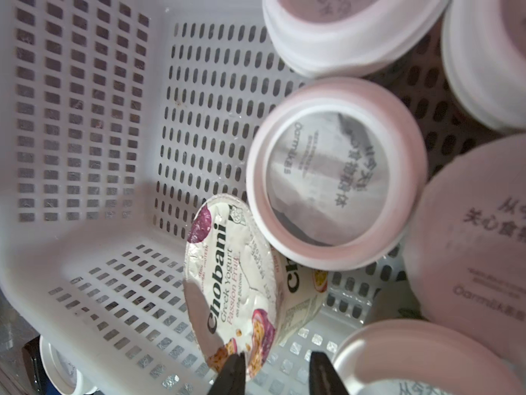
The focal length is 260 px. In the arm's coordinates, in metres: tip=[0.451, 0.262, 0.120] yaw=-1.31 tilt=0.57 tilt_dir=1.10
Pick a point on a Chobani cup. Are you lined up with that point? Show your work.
Chobani cup: at (253, 296)
Going straight down, the gripper lands at: (318, 308)
Offset right in the picture ≈ -0.023 m
Offset up in the picture ≈ 0.014 m
Picture right, in the arm's axes = (cos(yaw), sin(yaw)) = (cos(-1.31), sin(-1.31)) = (0.258, -0.966)
Picture up, in the arm's axes = (-sin(yaw), cos(yaw)) = (0.966, 0.258)
Move = offset right · picture right + offset up · picture up = -0.023 · (0.258, -0.966) + 0.014 · (0.966, 0.258) = (0.008, 0.026) m
New position = tip + move = (0.451, 0.262) + (0.008, 0.026) = (0.459, 0.288) m
Length of the move = √(0.008² + 0.026²) = 0.027 m
Lined up (within 0.02 m)? 0.027 ≥ 0.02, so no
